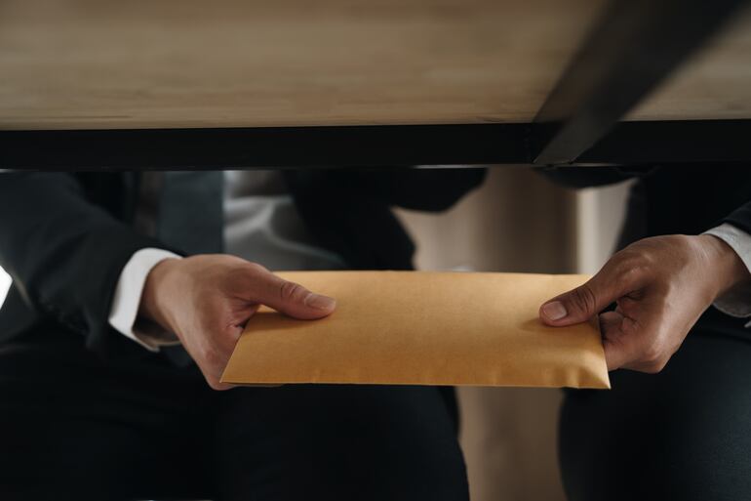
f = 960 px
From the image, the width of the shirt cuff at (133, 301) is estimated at 7.1cm.
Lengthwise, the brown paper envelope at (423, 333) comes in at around 21.9cm.
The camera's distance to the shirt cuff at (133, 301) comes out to 72.3cm.
